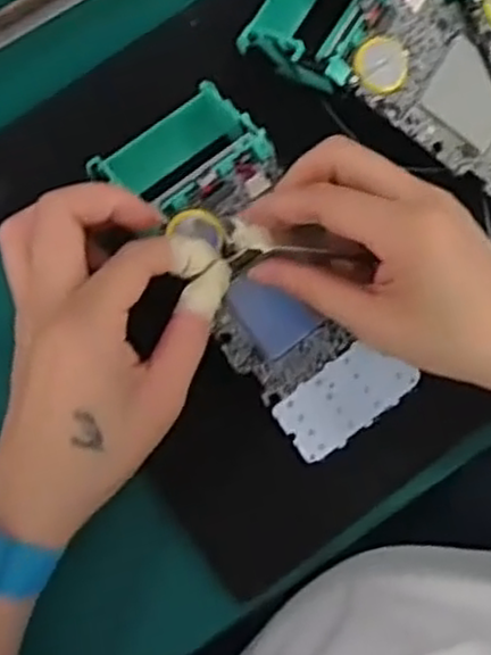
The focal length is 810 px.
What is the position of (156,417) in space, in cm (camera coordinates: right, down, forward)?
(-3.5, 3.4, 31.7)

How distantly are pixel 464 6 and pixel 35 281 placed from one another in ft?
0.751

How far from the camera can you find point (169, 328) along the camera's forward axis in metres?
0.319

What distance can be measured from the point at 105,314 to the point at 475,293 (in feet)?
0.455

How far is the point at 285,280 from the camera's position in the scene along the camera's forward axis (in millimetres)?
324

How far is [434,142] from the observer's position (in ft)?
1.193

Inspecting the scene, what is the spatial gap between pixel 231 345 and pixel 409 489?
4.41 inches

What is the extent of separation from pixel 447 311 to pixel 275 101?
180mm

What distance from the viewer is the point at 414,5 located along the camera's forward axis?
0.356m

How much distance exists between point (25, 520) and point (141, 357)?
74mm

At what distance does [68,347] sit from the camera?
0.291 m

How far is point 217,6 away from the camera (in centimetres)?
39.8

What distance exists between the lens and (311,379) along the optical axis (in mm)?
362

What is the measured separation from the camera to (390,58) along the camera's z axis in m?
0.355

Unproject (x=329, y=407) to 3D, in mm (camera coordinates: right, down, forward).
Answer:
(37, 34, 365)

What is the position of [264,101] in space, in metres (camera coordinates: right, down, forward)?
(0.010, -0.122, 0.424)

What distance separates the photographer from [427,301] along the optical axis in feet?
0.993
